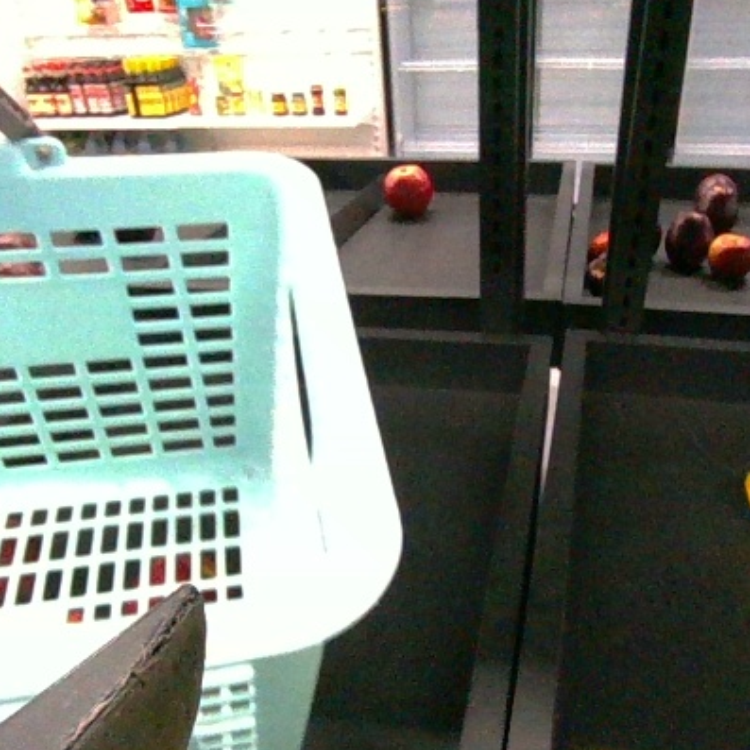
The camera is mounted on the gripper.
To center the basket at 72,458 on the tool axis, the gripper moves 24.3cm left and 16.6cm down.
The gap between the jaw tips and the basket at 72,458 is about 43.4cm.
